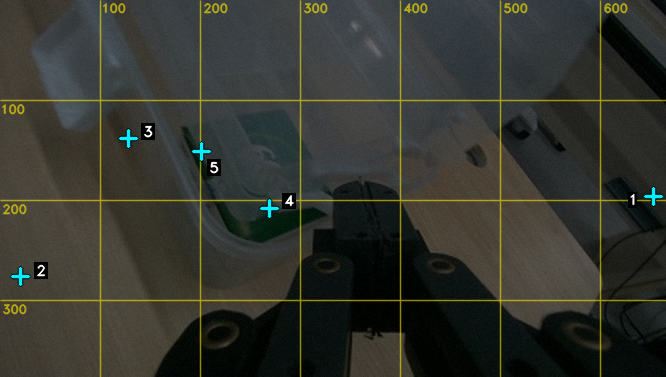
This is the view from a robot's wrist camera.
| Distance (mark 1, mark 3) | 145.2 cm. |
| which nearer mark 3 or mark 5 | Mark 5. |
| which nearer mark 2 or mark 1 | Mark 2. |
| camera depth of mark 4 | 17.6 cm. |
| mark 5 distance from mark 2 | 12.5 cm. |
